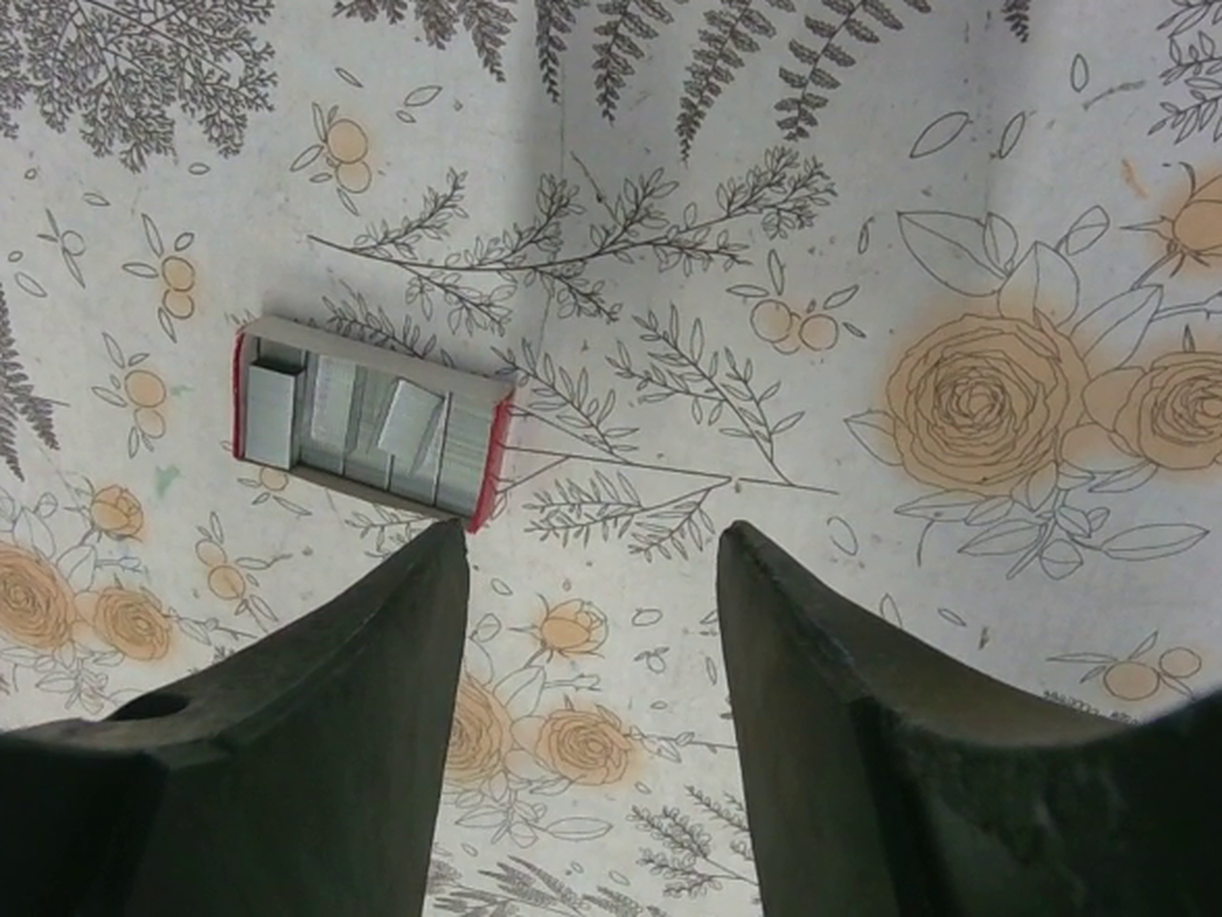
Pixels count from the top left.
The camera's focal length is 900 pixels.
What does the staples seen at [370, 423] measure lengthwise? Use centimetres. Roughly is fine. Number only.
7

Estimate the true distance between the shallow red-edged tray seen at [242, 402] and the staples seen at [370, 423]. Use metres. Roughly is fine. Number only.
0.03

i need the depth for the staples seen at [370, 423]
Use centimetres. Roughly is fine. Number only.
22

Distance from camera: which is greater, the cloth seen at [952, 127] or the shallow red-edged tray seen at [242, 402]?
shallow red-edged tray

